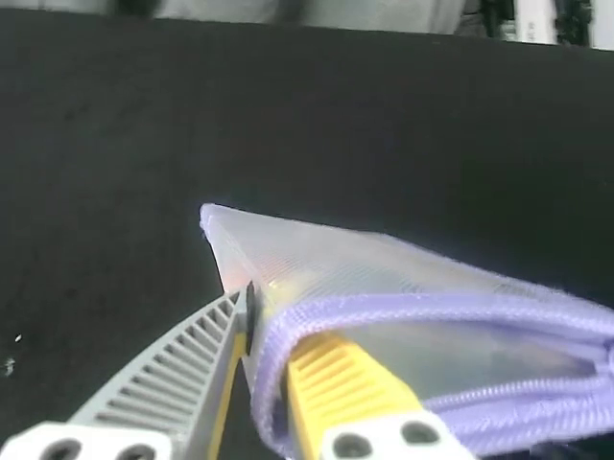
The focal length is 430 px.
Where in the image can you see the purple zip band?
(403, 279)

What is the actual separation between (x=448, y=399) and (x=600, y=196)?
30.0 centimetres

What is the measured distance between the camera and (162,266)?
33.4 centimetres

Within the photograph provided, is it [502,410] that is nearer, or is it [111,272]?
[502,410]

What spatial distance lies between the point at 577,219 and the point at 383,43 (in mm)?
222

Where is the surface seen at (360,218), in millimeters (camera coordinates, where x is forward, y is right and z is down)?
(348, 43, -10)

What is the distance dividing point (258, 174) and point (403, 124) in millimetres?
131

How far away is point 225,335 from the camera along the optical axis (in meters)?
0.11

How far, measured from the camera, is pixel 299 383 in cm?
9.4

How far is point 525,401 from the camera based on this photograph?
13.8 cm

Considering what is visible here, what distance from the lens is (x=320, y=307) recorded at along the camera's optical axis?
0.361 ft

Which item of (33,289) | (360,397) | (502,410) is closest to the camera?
(360,397)

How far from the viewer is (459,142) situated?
1.205ft

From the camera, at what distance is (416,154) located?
0.36m

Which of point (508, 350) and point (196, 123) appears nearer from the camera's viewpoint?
point (508, 350)

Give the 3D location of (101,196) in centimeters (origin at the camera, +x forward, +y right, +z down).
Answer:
(35.0, -16.5, -2.7)

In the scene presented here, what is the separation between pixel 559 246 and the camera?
0.34 m
